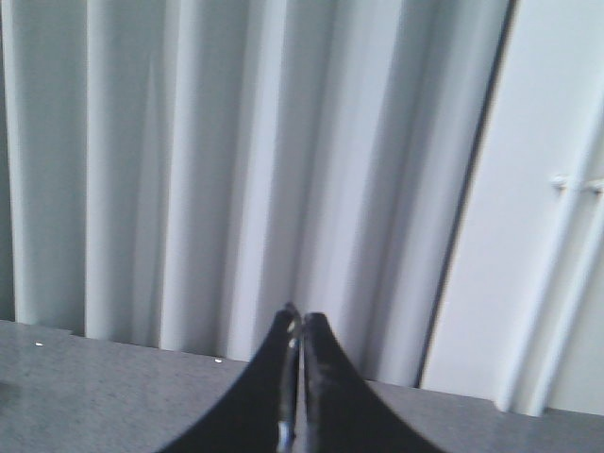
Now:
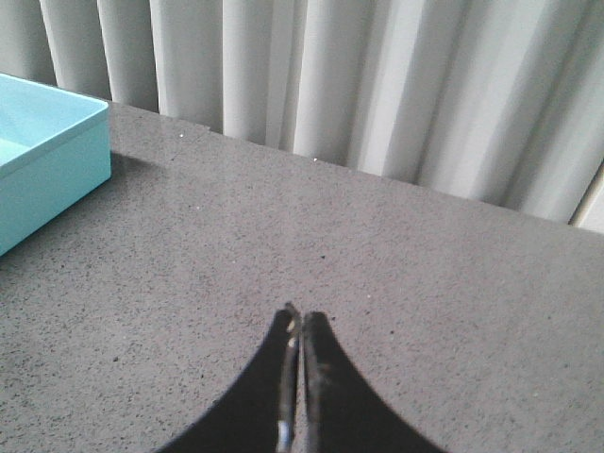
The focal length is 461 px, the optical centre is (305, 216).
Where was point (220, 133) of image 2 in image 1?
[82, 336]
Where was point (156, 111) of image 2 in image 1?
[12, 320]
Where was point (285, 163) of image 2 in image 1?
[152, 361]
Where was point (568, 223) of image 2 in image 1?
[414, 386]
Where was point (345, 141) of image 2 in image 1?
[212, 330]
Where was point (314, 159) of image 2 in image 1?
[183, 352]
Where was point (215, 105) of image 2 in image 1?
[78, 307]
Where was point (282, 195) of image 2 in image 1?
[148, 399]
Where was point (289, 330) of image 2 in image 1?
on the gripper
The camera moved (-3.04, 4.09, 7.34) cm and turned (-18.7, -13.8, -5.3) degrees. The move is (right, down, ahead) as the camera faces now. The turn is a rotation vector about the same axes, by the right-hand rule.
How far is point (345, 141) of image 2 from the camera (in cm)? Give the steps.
Same point in image 1: (212, 330)
Lens distortion: small
Without the rotation = (212, 330) rotated by (18.7, 13.8, 5.3) degrees = (323, 172)
Parallax in y = 172 - 141 = 31 px
Pixels from centre = 172 - 216 = -44 px
Depth = (focal length * move down - pixels from centre * move ahead) / parallax = (461 * 4.09 - (-44) * 7.34) / 31 = (1885.49 - (-322.96)) / 31 = 2208.45 / 31 = 71.2 cm
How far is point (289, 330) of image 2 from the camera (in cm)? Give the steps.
Same point in image 1: it moves with the camera, so can't triangulate
Estimated depth ~ 10.0 cm
